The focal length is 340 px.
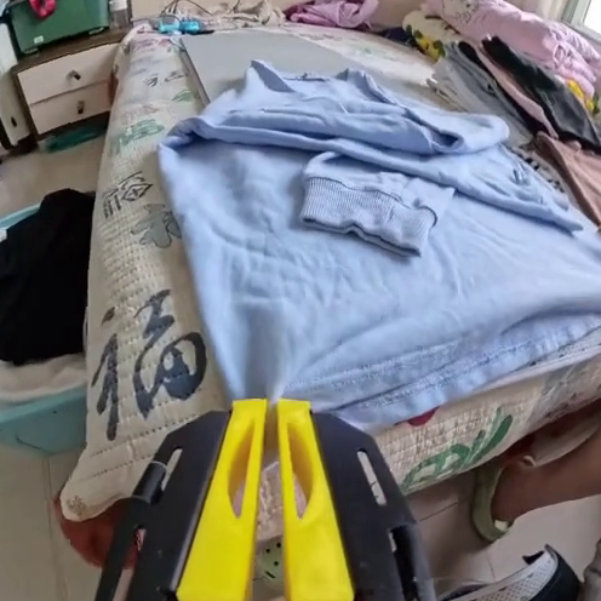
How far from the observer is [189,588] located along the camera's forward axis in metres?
0.047

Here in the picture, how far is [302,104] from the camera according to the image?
0.456 m

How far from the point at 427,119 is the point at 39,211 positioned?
2.373 ft

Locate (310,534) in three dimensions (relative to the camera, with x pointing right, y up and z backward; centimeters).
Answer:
(0.3, -5.1, -6.3)

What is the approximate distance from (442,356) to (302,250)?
12.4 centimetres

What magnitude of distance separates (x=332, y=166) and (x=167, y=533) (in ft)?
1.137

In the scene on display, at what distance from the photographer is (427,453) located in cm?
25.0

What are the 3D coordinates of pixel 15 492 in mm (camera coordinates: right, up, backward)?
(-594, -355, -460)

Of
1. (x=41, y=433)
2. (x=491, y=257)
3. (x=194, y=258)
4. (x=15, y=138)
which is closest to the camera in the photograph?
(x=194, y=258)

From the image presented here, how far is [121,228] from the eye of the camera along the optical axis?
297 millimetres

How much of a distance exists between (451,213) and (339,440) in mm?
302

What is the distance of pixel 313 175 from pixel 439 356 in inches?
7.42

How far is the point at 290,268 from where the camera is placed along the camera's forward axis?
235 millimetres

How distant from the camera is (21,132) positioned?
1.249 metres

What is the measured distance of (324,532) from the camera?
6.4cm

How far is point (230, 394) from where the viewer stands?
17.3 cm

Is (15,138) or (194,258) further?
(15,138)

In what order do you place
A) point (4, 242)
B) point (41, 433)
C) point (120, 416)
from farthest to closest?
1. point (4, 242)
2. point (41, 433)
3. point (120, 416)

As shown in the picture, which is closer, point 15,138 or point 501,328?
point 501,328

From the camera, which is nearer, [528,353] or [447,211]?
[528,353]

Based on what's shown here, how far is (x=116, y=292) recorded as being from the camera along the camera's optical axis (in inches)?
9.50

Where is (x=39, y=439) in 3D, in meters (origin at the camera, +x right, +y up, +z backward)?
(-0.442, -0.207, -0.430)

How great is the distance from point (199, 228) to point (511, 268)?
0.899 feet
